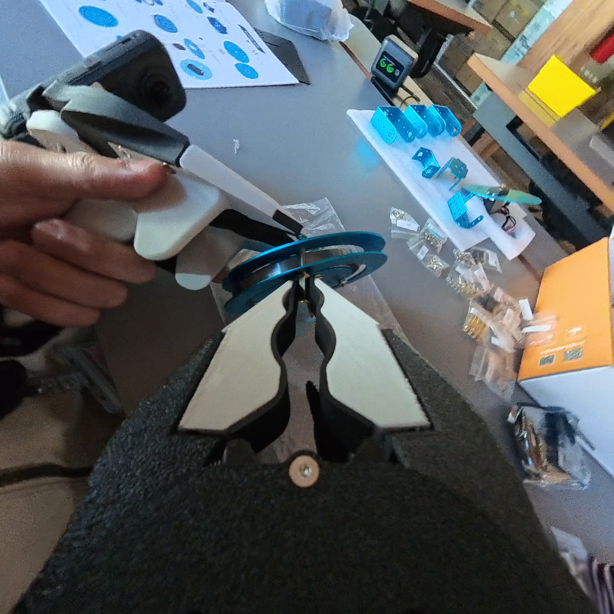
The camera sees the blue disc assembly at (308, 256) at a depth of 14.0 centimetres.
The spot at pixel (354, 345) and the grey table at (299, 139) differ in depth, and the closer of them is the spot at pixel (354, 345).
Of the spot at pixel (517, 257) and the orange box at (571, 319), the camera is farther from the spot at pixel (517, 257).
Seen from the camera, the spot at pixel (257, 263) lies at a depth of 14.2 centimetres.
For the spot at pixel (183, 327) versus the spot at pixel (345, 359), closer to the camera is the spot at pixel (345, 359).
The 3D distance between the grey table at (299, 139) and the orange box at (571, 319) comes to 42.1 centimetres.
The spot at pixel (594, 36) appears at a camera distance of 153.5 centimetres.
